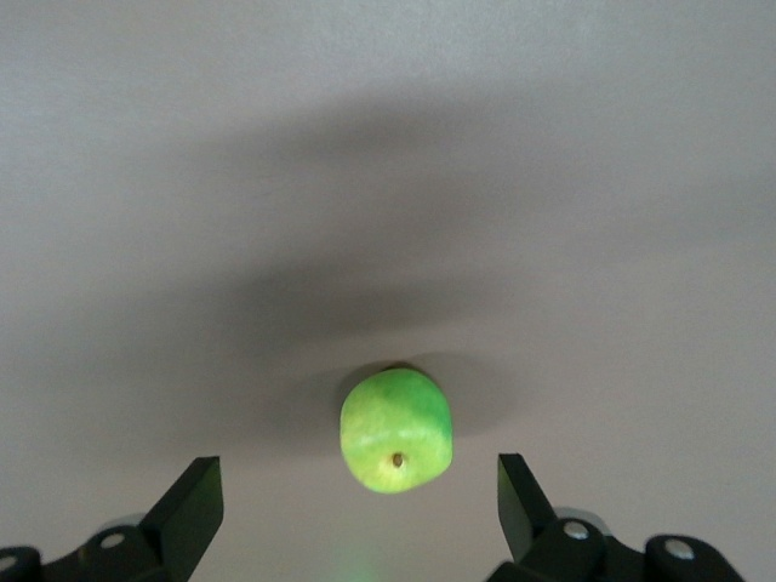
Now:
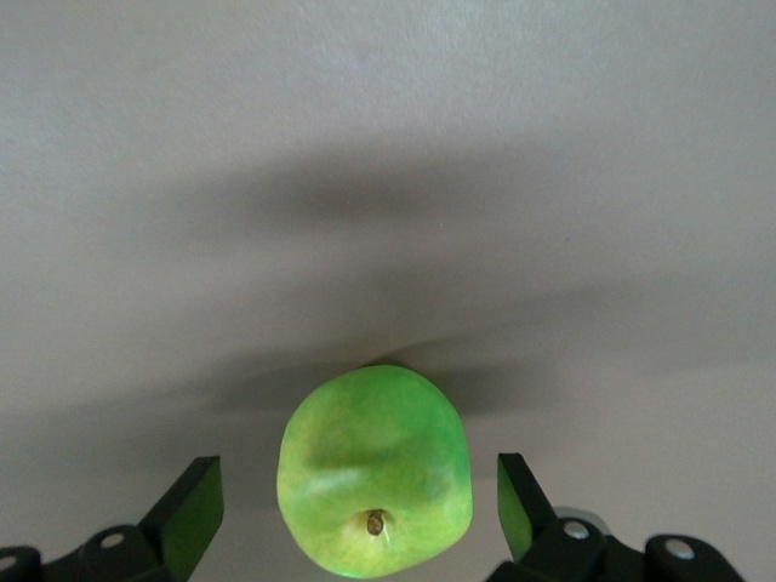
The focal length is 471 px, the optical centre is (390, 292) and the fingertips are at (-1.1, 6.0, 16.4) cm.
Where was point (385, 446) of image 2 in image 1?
[404, 419]
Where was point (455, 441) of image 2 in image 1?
[443, 415]
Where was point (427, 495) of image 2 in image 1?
[427, 444]
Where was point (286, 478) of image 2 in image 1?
[347, 435]
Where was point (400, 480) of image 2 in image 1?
[412, 438]
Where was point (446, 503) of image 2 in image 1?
[437, 449]
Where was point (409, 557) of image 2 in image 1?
[416, 479]
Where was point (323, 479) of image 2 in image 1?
[369, 436]
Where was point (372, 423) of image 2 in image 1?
[396, 407]
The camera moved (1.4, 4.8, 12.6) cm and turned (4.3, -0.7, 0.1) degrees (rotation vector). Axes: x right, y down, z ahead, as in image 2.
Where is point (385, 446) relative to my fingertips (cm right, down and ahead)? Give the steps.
Match in image 1: (404, 419)
Lens distortion: small
Corrected for the turn = (404, 419) rotated by (-4.3, 0.7, -0.1) degrees = (410, 458)
Parallax in x = 410 - 385 = 25 px
Pixels from centre = 410 - 390 = 20 px
Depth = (focal length * move right - pixels from centre * move ahead) / parallax = (471 * 1.4 - 20 * 12.6) / 25 = (659.4 - 252) / 25 = 407.4 / 25 = 16.3 cm
Right of the camera = (x - centre x) * depth / focal length = (385 - 390) * 16.3 / 471 = -0.2 cm
Down from the camera = (y - centre y) * depth / focal length = (446 - 292) * 16.3 / 471 = 5.3 cm
From the fingertips = (right, down, depth) - fingertips = (-0.2, 5.3, 16.3) - (-1.1, 6.0, 16.4) = (0.9, -0.7, -0.1) cm
Between the fingers? yes
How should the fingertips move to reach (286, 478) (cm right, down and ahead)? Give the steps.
Match in image 1: (347, 435)
Lens distortion: small
Corrected for the turn = (347, 435) rotated by (-4.3, 0.7, -0.1) degrees = (352, 474)
Parallax in x = 352 - 286 = 66 px
Pixels from centre = 352 - 390 = -38 px
Depth = (focal length * move right - pixels from centre * move ahead) / parallax = (471 * 1.4 - (-38) * 12.6) / 66 = (659.4 - (-478.8)) / 66 = 1138.2 / 66 = 17.2 cm
Right of the camera = (x - centre x) * depth / focal length = (286 - 390) * 17.2 / 471 = -3.8 cm
Down from the camera = (y - centre y) * depth / focal length = (478 - 292) * 17.2 / 471 = 6.8 cm
From the fingertips = (right, down, depth) - fingertips = (-3.8, 6.8, 17.2) - (-1.1, 6.0, 16.4) = (-2.7, 0.8, 0.8) cm
Between the fingers? maybe
